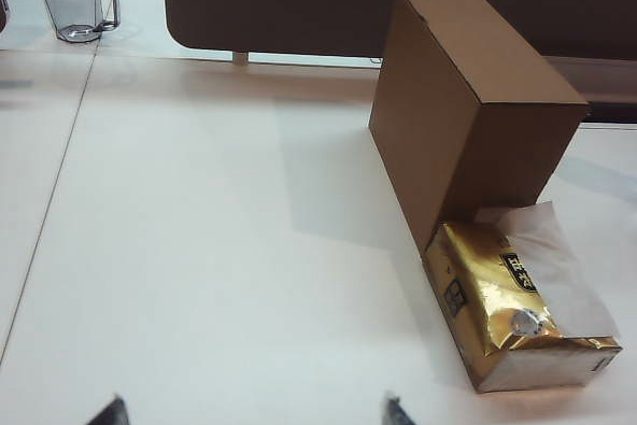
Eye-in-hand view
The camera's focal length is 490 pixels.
Q1. Sharing only one half of the picture, left or right, which half would mostly show the gold-wrapped tissue pack at pixel column 508, row 307?
(1) right (2) left
A1. (1) right

Q2. Suppose a robot must pull the gold-wrapped tissue pack at pixel column 508, row 307, not push it, so it ends up further off-centre in the image. Which side of the gold-wrapped tissue pack at pixel column 508, row 307 should the gripper hold, left or right?
(1) right (2) left
A2. (1) right

